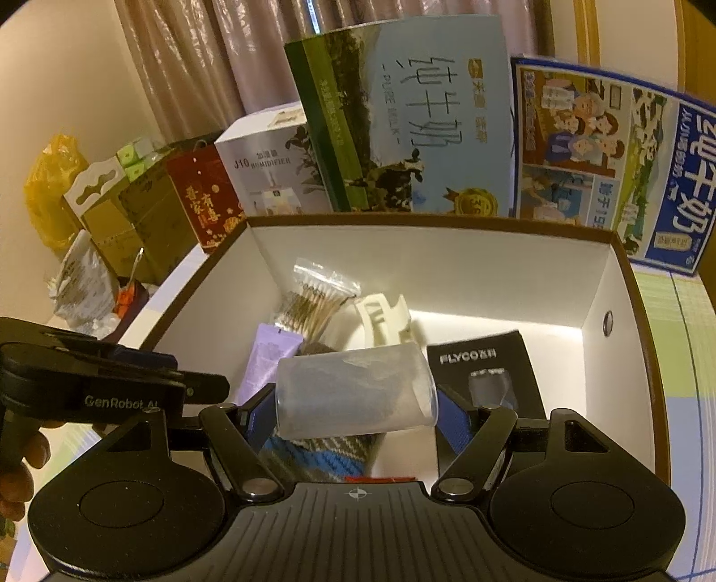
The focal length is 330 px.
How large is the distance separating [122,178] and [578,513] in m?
1.51

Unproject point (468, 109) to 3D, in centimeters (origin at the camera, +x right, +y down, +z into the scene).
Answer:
(9.9, -17.8, 24.8)

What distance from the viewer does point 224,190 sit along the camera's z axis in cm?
42.1

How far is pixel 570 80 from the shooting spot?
21.2 cm

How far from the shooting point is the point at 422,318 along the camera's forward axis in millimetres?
328

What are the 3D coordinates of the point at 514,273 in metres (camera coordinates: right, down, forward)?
(0.131, -0.030, 0.257)

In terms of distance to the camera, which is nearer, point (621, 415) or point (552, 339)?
point (621, 415)

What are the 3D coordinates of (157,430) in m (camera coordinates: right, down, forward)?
(-0.050, 0.030, 0.069)

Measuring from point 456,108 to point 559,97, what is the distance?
0.11 m

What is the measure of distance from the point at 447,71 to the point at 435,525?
0.31 meters

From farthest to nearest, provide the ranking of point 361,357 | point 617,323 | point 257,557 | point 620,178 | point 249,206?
1. point 249,206
2. point 620,178
3. point 617,323
4. point 361,357
5. point 257,557

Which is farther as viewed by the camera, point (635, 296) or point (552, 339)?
point (552, 339)

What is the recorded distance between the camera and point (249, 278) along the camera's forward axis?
333 mm

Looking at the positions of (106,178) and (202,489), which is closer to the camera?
(202,489)

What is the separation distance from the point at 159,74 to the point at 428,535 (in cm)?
191.7

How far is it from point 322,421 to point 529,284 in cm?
21.8

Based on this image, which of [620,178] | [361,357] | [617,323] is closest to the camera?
[361,357]

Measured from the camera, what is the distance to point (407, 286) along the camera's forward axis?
0.31 meters

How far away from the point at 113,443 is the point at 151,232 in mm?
1118

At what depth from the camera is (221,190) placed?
0.42m

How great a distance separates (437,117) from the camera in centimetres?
26.4

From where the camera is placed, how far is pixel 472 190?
1.024 feet

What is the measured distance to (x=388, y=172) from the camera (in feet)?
1.07
